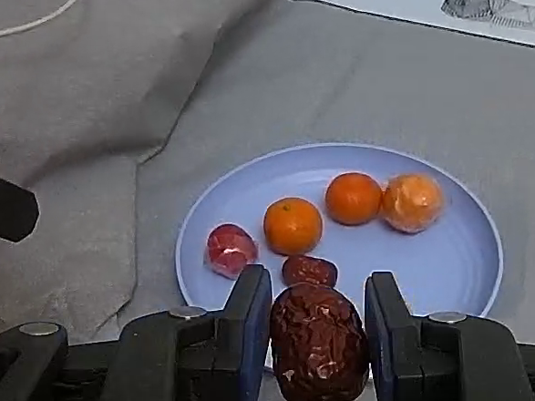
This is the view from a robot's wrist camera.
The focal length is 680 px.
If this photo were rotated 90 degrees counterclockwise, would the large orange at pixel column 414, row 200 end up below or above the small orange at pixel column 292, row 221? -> above
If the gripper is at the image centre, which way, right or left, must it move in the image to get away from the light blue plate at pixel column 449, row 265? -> left
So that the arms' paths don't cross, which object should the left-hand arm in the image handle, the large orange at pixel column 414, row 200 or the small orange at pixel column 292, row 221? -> the small orange
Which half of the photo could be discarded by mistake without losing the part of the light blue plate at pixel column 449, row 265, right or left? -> left
